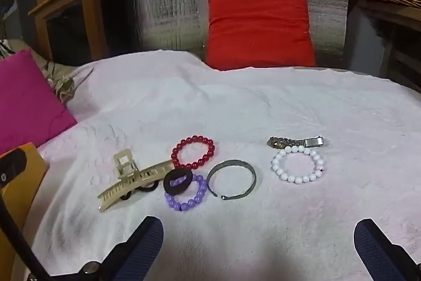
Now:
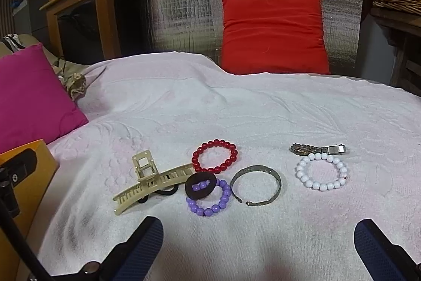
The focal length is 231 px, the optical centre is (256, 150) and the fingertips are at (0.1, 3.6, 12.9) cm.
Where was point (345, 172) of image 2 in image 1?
[322, 164]
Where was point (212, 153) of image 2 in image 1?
[191, 149]
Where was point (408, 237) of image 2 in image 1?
[386, 229]
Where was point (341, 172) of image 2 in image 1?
[317, 165]
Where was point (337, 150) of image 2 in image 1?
[315, 142]
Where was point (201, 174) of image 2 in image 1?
[179, 170]
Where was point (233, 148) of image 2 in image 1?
[211, 143]
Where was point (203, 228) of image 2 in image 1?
[179, 223]
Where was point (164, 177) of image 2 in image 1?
[144, 174]
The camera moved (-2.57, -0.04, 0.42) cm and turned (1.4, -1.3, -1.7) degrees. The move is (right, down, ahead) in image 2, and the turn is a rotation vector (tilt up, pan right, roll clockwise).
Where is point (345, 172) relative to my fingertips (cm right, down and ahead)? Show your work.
Same point in image 1: (322, 164)
Lens distortion: too large to triangulate
Depth by eye ≈ 29.1 cm
Right of the camera ≈ 11.8 cm
Down from the camera ≈ 2.8 cm
Offset = (right, down, depth) - fingertips = (11.8, 2.8, 29.1) - (0.1, 3.6, 12.9) = (11.7, -0.8, 16.2) cm
Is that point where the fingertips would close? no
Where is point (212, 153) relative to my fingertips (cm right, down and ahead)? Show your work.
Same point in image 1: (191, 149)
Lens distortion: too large to triangulate
Depth by eye ≈ 33.0 cm
Right of the camera = (x - centre x) · depth / focal length = (212 - 256) · 33.0 / 231 = -6.3 cm
Down from the camera = (y - centre y) · depth / focal length = (153 - 150) · 33.0 / 231 = 0.4 cm
Offset = (right, down, depth) - fingertips = (-6.3, 0.4, 33.0) - (0.1, 3.6, 12.9) = (-6.4, -3.2, 20.1) cm
Is that point where the fingertips would close? no
